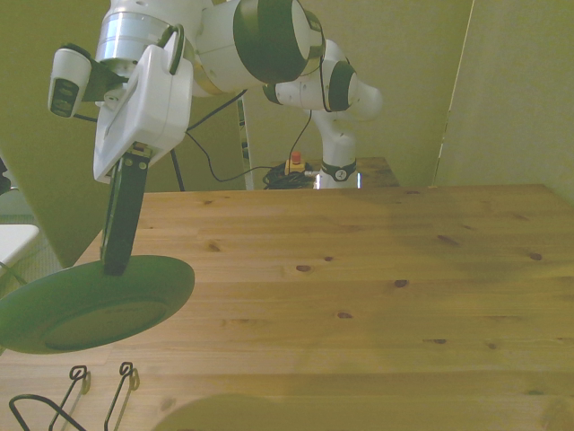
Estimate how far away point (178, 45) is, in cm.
25.1
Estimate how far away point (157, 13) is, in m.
0.306
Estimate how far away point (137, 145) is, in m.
0.293
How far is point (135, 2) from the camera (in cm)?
30.4
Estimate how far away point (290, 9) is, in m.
0.351
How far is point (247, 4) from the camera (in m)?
0.352
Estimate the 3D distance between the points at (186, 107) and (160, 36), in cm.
10.1
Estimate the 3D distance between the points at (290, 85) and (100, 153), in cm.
48.6
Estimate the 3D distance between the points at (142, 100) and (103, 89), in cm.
14.1
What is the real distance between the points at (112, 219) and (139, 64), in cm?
12.8
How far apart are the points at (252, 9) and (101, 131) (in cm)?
20.6
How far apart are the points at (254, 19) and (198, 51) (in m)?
0.077
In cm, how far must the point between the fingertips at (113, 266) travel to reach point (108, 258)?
1.3
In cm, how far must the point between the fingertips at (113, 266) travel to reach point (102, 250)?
1.6
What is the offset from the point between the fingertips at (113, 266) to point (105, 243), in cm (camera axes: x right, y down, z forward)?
-0.2, -2.1, -1.0
